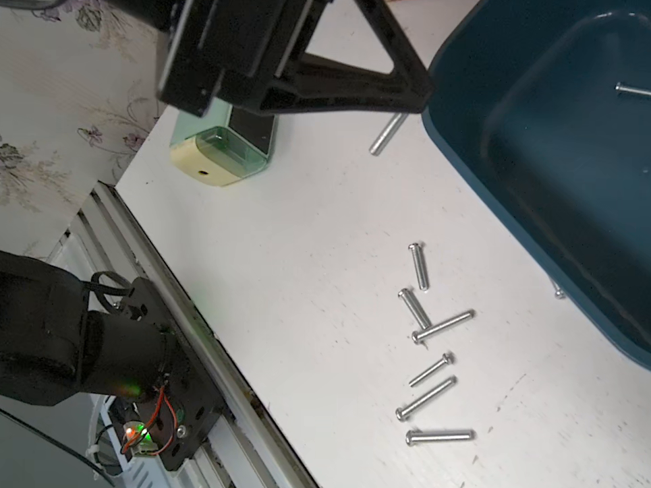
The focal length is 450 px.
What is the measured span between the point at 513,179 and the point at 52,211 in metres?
0.612

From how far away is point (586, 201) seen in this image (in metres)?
0.250

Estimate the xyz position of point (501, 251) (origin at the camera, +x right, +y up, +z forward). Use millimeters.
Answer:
(114, -3, 279)

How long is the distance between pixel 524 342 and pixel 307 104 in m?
0.171

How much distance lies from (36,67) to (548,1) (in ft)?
1.860

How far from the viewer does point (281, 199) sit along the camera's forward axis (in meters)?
0.442

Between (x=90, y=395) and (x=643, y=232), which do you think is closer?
(x=643, y=232)

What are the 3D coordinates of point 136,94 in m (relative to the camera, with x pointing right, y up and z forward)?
(-0.223, 0.171, 0.684)

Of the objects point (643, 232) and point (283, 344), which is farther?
point (283, 344)

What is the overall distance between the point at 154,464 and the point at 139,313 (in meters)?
0.138

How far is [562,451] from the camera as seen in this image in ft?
0.696

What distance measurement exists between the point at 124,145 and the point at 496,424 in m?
0.613

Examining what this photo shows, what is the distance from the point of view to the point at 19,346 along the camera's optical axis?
35.1 centimetres

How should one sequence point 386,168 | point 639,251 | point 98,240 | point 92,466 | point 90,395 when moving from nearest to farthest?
point 639,251, point 386,168, point 92,466, point 90,395, point 98,240

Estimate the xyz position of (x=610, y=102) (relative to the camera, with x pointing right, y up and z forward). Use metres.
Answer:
(0.179, 0.085, 0.262)

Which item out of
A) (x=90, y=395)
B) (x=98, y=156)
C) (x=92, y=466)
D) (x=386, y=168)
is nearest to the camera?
(x=386, y=168)

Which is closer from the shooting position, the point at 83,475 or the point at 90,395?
the point at 83,475

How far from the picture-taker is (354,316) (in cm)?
34.1

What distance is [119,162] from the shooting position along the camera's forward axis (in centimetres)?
70.8

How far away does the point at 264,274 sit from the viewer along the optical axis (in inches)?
16.60

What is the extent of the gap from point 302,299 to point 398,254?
92mm

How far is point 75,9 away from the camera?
2.059ft

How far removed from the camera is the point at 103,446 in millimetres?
480
